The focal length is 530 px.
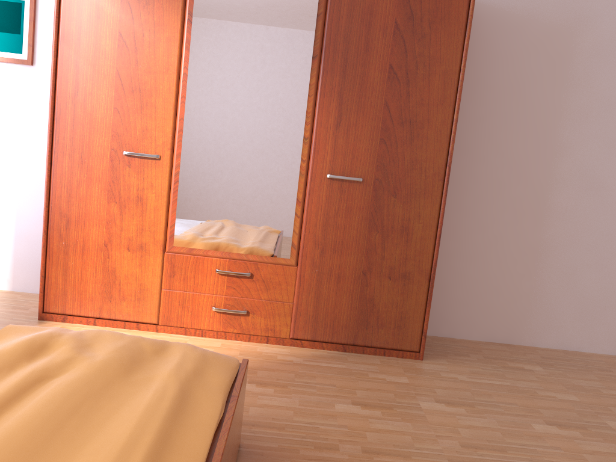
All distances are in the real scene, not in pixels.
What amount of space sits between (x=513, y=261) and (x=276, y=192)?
1547 mm

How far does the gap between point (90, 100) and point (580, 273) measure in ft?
9.62

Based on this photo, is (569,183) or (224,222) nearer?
(224,222)

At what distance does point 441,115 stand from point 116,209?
5.58 feet

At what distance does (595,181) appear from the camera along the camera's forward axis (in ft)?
10.4

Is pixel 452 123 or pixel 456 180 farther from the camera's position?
pixel 456 180

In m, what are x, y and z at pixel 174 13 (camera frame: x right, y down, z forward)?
(-0.65, -1.05, 2.58)

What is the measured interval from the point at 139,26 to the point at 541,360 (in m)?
2.80

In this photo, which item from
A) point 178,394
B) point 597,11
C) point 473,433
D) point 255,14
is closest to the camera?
point 178,394

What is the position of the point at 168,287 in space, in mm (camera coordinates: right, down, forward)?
(-722, 290, 2755)

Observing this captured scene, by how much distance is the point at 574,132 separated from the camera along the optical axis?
3.13m

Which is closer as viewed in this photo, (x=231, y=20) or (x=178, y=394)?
(x=178, y=394)

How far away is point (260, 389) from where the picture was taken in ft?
7.31

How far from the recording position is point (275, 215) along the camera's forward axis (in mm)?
2703

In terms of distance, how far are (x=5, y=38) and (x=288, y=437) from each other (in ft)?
8.87

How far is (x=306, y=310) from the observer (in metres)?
2.77

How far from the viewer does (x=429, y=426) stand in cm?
207

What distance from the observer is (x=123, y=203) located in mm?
2691

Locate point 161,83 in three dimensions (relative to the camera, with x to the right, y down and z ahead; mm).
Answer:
(-719, -725, 2620)

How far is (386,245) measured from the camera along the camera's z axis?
274 centimetres

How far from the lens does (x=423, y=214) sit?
2.72 metres

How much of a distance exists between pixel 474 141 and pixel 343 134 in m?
0.93

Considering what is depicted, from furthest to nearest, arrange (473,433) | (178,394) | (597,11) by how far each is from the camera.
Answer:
(597,11), (473,433), (178,394)
